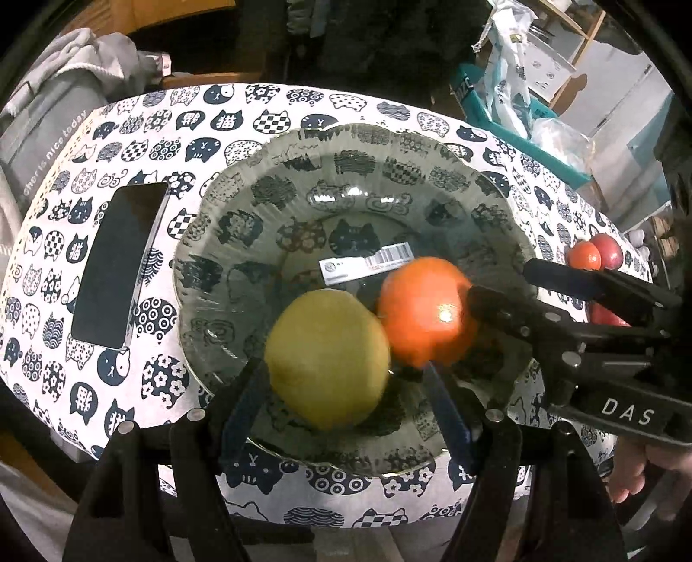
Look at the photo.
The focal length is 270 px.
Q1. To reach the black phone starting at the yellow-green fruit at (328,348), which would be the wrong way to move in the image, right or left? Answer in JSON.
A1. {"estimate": "right"}

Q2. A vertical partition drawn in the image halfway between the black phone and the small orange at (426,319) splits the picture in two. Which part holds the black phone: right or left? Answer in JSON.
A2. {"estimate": "left"}

